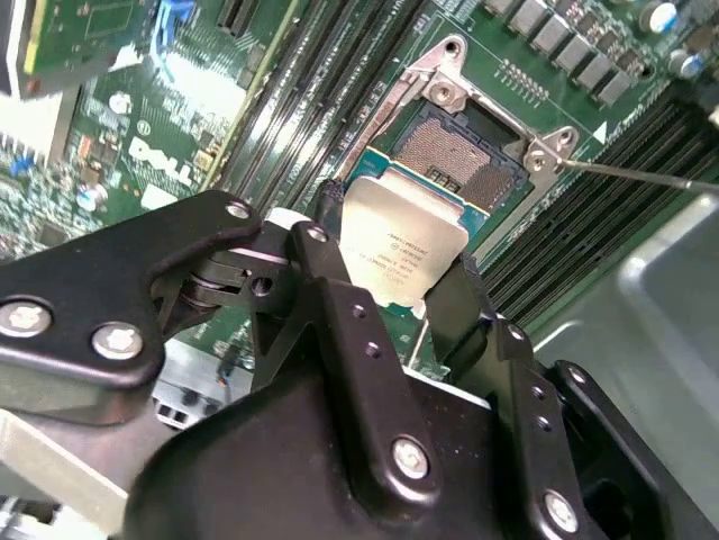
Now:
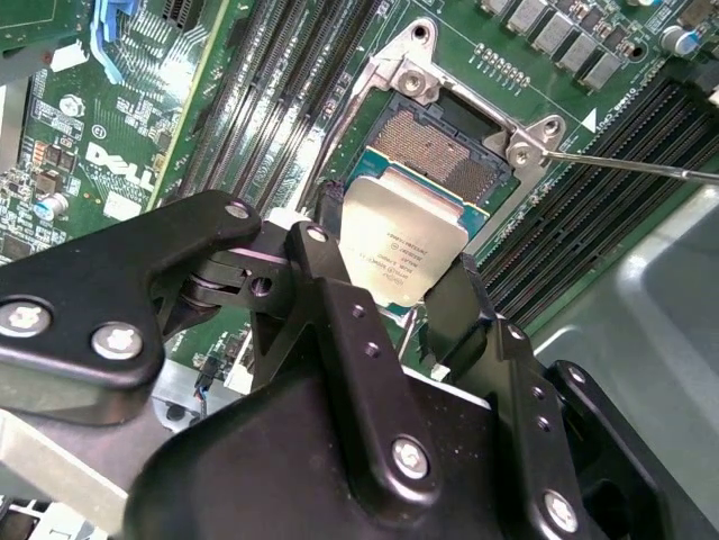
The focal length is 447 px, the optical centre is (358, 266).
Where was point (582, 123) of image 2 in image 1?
[593, 134]
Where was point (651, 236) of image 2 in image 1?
[650, 240]
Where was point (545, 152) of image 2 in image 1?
[559, 160]
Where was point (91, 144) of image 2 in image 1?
[135, 139]
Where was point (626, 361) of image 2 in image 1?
[626, 353]
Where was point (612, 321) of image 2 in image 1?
[614, 317]
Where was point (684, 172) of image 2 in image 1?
[688, 183]
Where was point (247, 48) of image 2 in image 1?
[291, 56]
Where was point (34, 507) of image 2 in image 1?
hidden
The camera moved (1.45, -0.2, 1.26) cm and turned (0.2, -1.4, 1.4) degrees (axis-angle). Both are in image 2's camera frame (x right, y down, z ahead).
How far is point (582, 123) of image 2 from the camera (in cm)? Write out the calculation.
Same point in image 1: (593, 134)
Lens distortion: small
Corrected for the turn = (593, 134) rotated by (-0.2, 1.4, -1.4) degrees = (604, 128)
Disparity in x = 604 - 582 = 22 px
Pixels from centre = 604 - 358 = 246 px
Depth = (focal length * move right - pixels from centre * move ahead) / disparity = (447 * 1.45 - 246 * 1.26) / 22 = (648.15 - 309.96) / 22 = 338.19 / 22 = 15.4 cm
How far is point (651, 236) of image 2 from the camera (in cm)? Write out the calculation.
Same point in image 1: (650, 240)
Lens distortion: small
Corrected for the turn = (650, 240) rotated by (-0.2, 1.4, -1.4) degrees = (665, 234)
Disparity in x = 665 - 651 = 14 px
Pixels from centre = 665 - 358 = 307 px
Depth = (focal length * move right - pixels from centre * move ahead) / disparity = (447 * 1.45 - 307 * 1.26) / 14 = (648.15 - 386.82) / 14 = 261.33 / 14 = 18.7 cm
